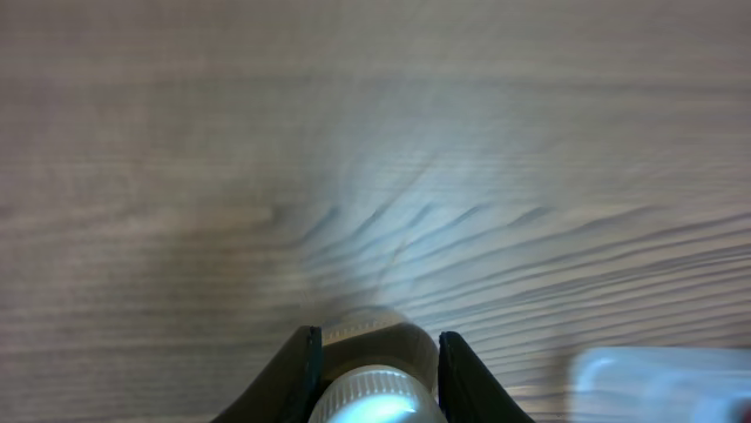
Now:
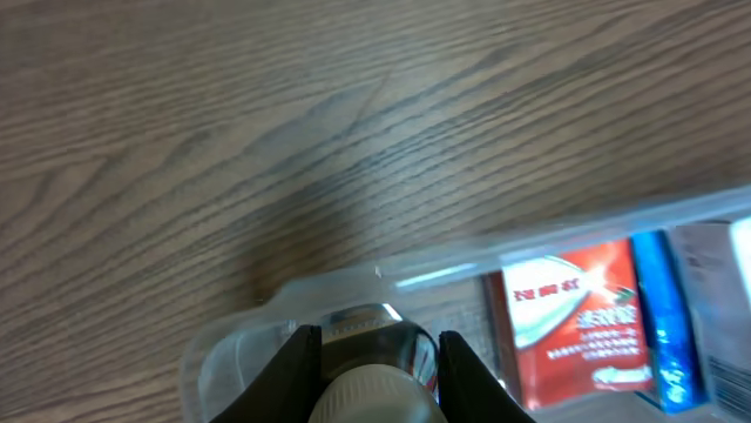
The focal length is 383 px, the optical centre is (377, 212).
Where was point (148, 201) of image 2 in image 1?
[501, 244]
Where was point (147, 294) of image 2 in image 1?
[479, 324]
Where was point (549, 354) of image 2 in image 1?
out of view
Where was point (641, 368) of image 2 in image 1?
out of view
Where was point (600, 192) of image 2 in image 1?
out of view
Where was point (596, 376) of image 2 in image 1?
out of view
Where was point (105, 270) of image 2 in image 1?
[451, 293]
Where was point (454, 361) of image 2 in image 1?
on the gripper
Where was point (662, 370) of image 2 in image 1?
out of view
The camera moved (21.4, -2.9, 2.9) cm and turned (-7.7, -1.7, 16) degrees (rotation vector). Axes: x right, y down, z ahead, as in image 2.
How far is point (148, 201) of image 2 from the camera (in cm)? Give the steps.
In image 1: (501, 244)
Lens distortion: small
With the camera's turn undone = (501, 244) rotated by (7.7, 1.7, -16) degrees = (511, 156)
Shift in x = 511 - 148 = 363 px
Pixels from centre = 511 - 377 = 134 px
Depth = (focal length × move right - pixels from centre × move ahead) / shift = (383 × 21.4 - 134 × 2.9) / 363 = (8196.2 - 388.6) / 363 = 7807.6 / 363 = 21.5 cm
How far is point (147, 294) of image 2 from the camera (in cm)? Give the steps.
In image 1: (479, 324)
Lens distortion: small
With the camera's turn undone = (479, 324) rotated by (7.7, 1.7, -16) degrees = (508, 238)
Shift in x = 508 - 147 = 361 px
Pixels from centre = 508 - 377 = 131 px
Depth = (focal length × move right - pixels from centre × move ahead) / shift = (383 × 21.4 - 131 × 2.9) / 361 = (8196.2 - 379.9) / 361 = 7816.3 / 361 = 21.7 cm
